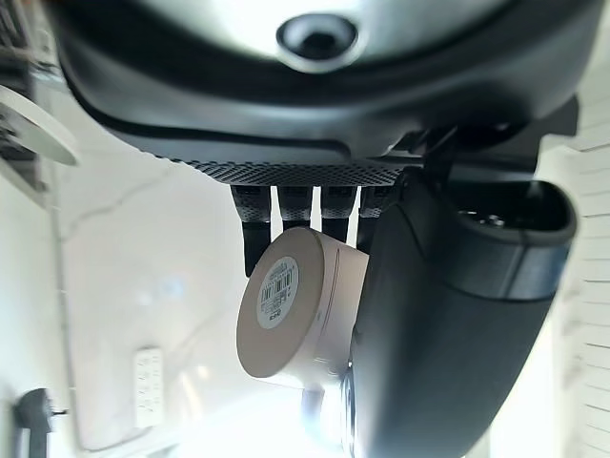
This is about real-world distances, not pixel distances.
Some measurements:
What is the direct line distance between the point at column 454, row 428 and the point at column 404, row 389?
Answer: 14 millimetres.
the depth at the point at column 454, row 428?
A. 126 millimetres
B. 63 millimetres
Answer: B
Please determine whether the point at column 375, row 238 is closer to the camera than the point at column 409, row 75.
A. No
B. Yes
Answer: A
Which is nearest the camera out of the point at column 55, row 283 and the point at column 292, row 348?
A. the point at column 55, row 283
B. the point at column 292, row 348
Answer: B
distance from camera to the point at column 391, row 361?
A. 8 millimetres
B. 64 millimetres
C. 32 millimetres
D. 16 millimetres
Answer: B
